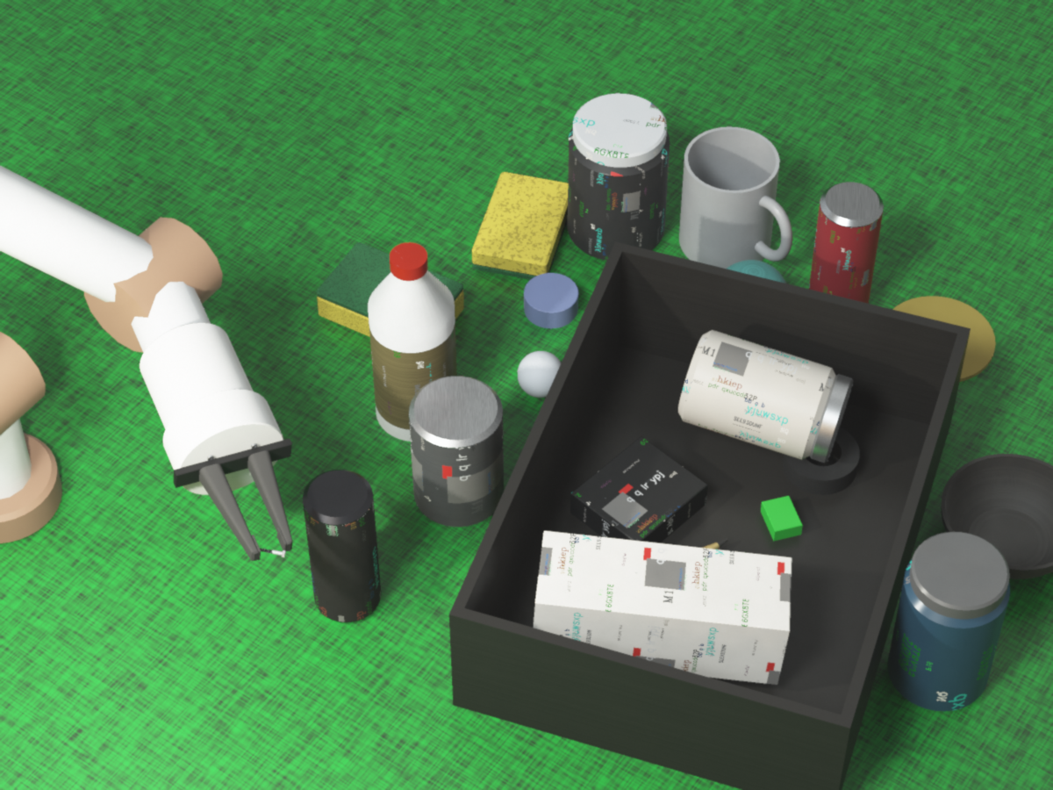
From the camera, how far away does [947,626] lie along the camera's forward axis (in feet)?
5.68

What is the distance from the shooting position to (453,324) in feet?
6.31

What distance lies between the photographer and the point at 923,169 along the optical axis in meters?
2.21

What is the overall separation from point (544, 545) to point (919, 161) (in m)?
0.63

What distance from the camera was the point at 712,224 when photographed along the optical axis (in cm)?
208.1

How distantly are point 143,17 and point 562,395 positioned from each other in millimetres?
719

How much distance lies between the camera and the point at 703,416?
192.4cm

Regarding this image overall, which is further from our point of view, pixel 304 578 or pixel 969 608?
pixel 304 578

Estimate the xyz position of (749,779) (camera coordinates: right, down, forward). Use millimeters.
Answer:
(165, 285, 1763)

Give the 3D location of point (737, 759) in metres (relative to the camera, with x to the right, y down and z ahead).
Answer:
(0.155, 0.268, 1.748)

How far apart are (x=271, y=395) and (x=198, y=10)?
20.17 inches

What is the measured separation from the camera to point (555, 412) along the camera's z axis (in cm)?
187.7

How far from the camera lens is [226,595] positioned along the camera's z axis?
1893mm

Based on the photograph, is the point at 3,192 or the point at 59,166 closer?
the point at 3,192

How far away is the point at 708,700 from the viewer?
170.3 cm

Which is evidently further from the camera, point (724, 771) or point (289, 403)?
point (289, 403)

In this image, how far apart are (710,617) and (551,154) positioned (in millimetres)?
609

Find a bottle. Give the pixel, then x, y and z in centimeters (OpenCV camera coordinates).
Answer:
(409,335), at (-9.3, -4.7, 189.6)
